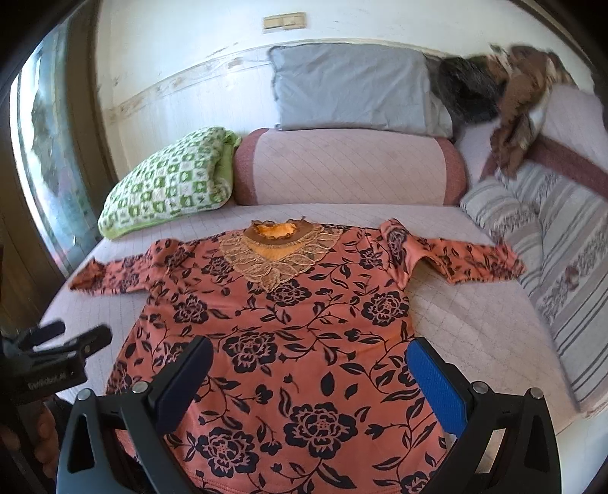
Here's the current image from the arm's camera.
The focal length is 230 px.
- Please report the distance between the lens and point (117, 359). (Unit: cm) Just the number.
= 28.3
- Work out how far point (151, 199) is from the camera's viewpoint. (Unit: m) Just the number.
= 0.612
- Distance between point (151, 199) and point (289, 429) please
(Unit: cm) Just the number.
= 74.7
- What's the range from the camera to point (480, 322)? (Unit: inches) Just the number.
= 12.4
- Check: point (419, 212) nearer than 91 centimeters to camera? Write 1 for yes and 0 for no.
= 1
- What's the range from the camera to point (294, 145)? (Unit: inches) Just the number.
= 27.8
